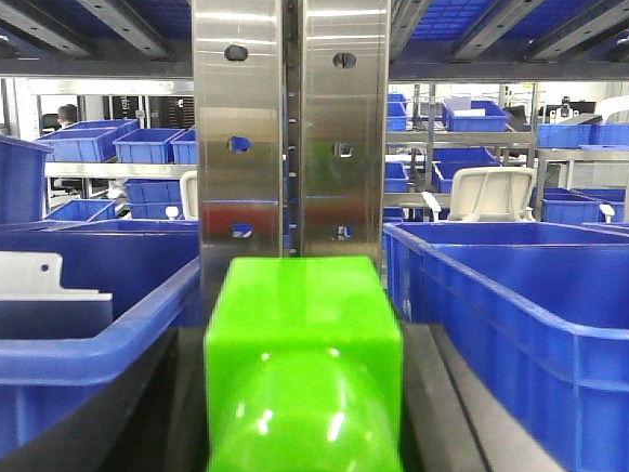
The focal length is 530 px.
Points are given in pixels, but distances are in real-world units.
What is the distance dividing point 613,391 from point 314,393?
0.262m

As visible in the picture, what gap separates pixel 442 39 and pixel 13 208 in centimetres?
81.8

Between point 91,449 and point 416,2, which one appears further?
point 416,2

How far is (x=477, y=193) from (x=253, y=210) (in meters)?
2.293

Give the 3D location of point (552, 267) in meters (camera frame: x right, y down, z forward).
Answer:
(0.287, 0.038, 0.667)

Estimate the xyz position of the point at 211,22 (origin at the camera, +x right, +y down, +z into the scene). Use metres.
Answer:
(-0.054, -0.112, 0.274)

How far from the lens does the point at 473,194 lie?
2453mm

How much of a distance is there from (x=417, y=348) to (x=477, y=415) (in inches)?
0.80

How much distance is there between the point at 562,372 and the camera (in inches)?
11.99

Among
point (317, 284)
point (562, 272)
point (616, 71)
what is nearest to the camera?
point (317, 284)

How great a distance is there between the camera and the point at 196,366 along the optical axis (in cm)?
10.6

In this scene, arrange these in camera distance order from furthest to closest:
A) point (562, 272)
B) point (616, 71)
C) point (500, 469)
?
1. point (616, 71)
2. point (562, 272)
3. point (500, 469)

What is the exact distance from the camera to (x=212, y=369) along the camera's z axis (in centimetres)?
9.0

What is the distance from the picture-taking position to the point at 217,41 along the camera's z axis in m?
0.274

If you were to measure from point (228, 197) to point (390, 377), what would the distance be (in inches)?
8.71

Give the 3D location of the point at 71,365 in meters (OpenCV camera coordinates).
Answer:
(-0.102, 0.054, 0.225)

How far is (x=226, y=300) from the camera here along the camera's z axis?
102mm

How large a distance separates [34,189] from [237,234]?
2.674 ft

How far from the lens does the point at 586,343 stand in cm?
28.9

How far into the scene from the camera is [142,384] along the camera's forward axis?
3.66 inches

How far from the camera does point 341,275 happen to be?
0.110 metres

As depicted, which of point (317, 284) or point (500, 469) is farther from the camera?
point (317, 284)
